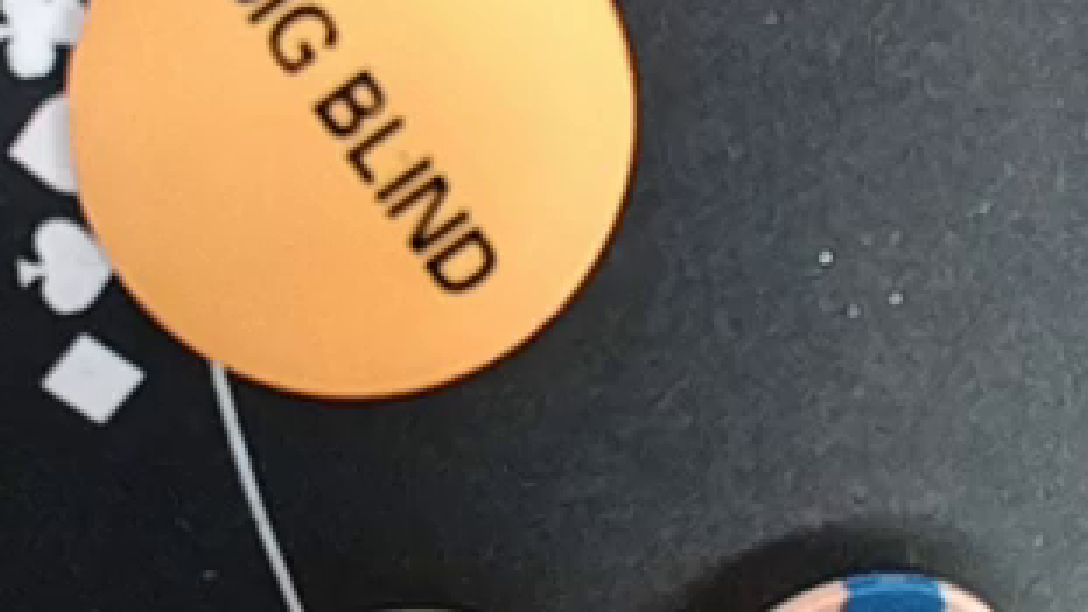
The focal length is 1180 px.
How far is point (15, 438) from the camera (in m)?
0.107
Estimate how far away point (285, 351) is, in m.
0.101
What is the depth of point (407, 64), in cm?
9.7
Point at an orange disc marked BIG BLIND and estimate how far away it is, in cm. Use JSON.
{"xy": [355, 89], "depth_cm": 9.8}
